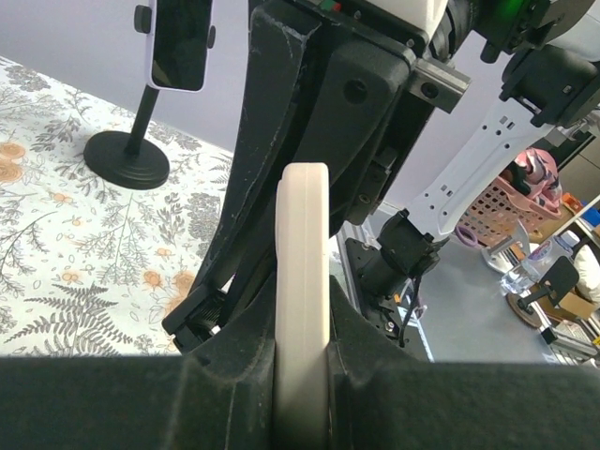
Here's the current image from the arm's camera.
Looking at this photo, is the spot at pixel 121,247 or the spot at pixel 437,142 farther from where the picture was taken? The spot at pixel 437,142.
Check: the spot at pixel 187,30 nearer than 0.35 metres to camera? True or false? False.
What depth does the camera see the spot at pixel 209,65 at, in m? ~0.716 metres.
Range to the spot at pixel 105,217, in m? ~0.483 metres.
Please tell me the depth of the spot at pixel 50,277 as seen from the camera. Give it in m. ~0.394 metres.
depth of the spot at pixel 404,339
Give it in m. ~0.592 metres.
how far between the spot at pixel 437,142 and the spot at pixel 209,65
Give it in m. ~0.486 metres.
